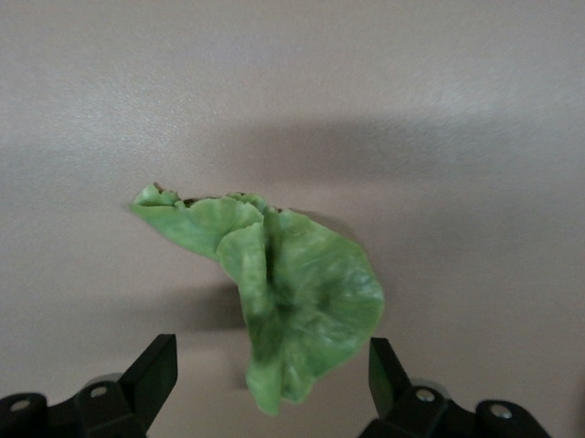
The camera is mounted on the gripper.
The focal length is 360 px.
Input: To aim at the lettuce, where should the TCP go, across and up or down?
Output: Right: 0.8 in, up: 0.9 in
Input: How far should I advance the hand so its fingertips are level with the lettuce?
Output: Approx. 0.9 in
